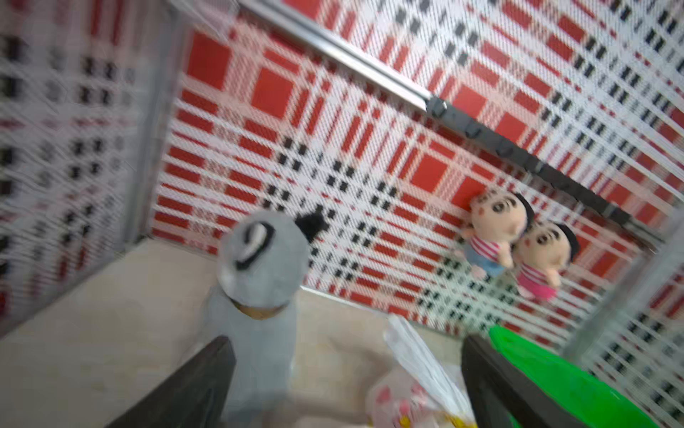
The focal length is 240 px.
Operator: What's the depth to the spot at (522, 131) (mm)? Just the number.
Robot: 525
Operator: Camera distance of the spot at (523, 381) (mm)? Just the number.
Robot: 70
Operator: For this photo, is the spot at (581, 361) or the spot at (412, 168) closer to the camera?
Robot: spot at (412, 168)
